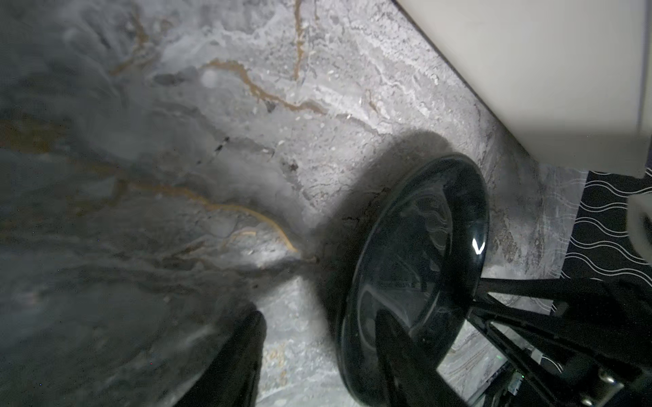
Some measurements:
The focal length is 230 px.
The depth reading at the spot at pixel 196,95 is 7.1 centimetres.
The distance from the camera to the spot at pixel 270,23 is 7.9 centimetres.
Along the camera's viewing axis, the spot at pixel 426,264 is 16.4 centimetres out.
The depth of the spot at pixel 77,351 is 6.7 centimetres.
